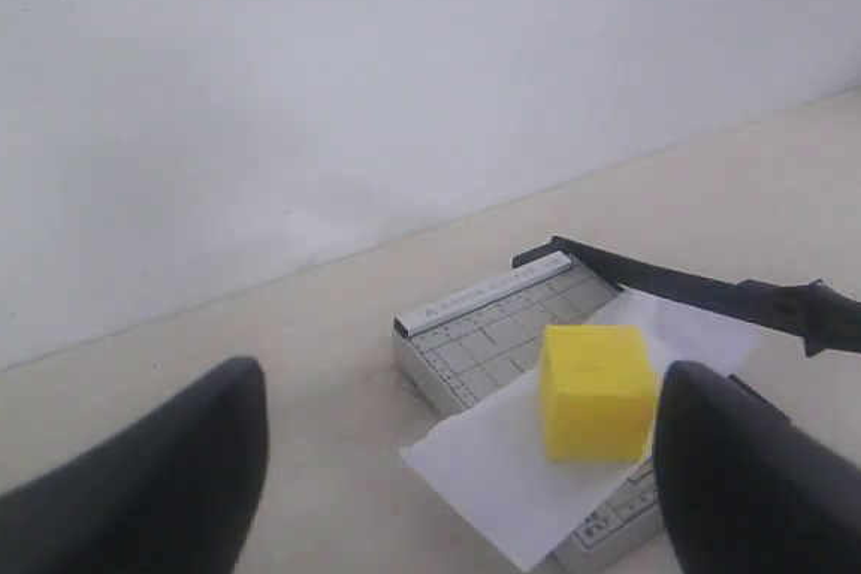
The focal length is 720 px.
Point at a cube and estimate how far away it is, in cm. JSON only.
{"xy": [598, 389], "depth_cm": 42.8}
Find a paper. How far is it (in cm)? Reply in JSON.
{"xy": [482, 459], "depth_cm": 45.7}
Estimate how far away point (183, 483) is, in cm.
8.7
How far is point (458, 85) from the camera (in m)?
0.637
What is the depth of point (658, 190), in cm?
78.6
